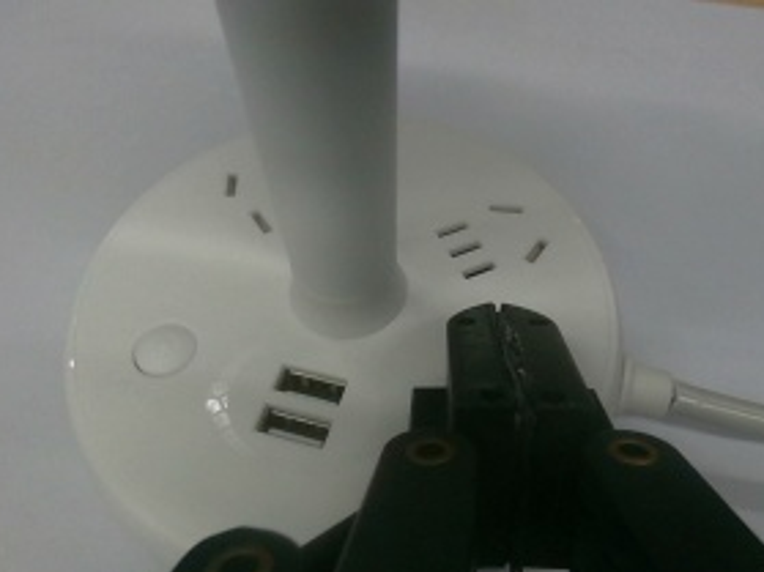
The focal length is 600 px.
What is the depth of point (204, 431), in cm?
11.1
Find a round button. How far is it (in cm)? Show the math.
Pixel: (162, 346)
Endpoints: (142, 372), (184, 329)
Size in pixels = sqrt((184 - 142)^2 + (372 - 329)^2) = 60 px
True size: about 1.1 cm
Depth = focal length * true size / size in pixels = 600 * 1.1 / 60 = 11.0 cm
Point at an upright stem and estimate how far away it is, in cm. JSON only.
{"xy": [324, 151], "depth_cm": 8.6}
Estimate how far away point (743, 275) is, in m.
0.174
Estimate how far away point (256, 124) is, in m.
0.087
